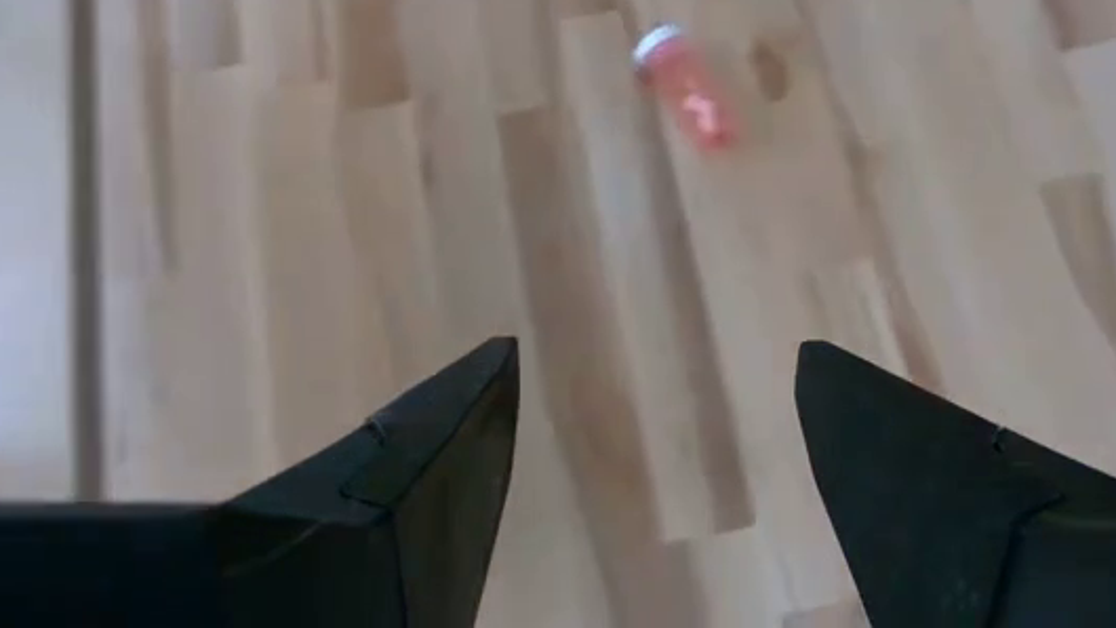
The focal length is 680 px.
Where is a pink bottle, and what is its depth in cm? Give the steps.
Location: (683, 85)
Edge pixels: (647, 32), (723, 146)
Size in pixels = √((723 - 647)² + (146 - 32)²) = 137 px
Physical size ≈ 7.0 cm
Depth = focal length · physical size / size in pixels = 680 · 7.0 / 137 = 34.7 cm
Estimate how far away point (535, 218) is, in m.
0.35
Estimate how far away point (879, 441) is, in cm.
8.2
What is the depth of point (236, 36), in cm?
38.4
